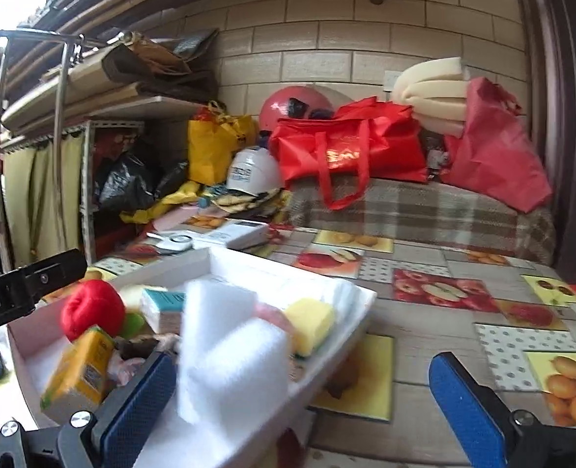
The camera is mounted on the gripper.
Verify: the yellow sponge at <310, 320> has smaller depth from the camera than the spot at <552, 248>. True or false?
True
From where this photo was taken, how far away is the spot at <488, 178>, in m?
0.613 m
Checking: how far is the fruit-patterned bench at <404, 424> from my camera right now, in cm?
17.8 cm
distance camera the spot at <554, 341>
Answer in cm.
25.0 cm
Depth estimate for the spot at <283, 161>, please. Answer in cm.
81.9 cm
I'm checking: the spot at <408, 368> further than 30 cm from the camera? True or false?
False
